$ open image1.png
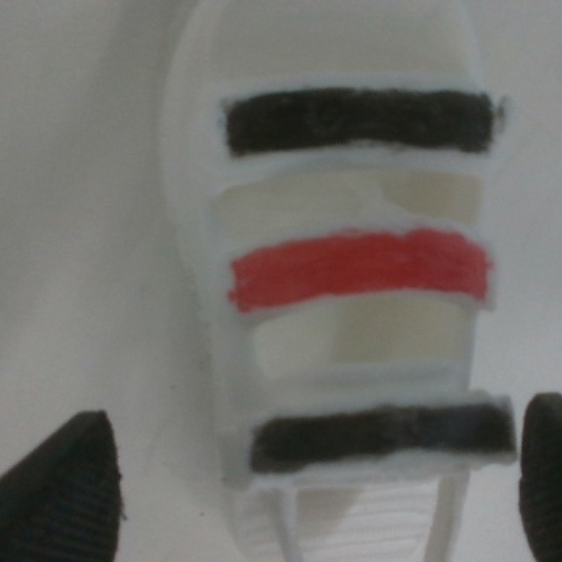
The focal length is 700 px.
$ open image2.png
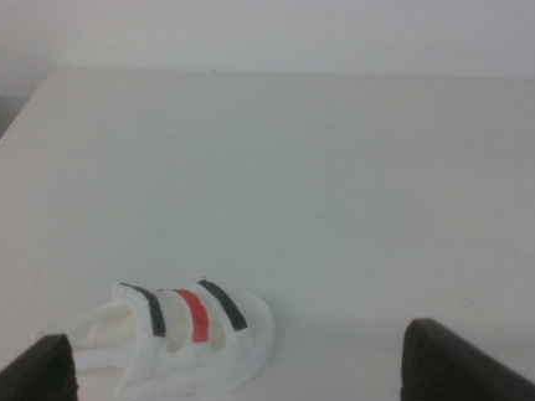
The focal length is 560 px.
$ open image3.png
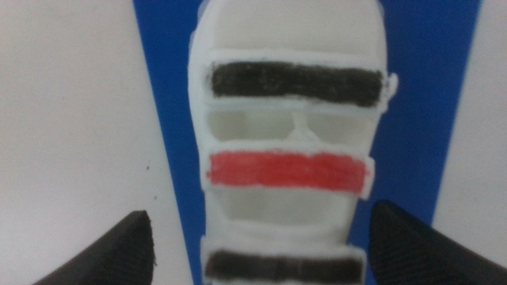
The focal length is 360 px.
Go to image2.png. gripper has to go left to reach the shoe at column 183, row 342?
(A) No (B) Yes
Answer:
B
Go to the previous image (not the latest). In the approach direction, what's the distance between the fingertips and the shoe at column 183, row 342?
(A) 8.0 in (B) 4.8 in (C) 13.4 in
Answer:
B
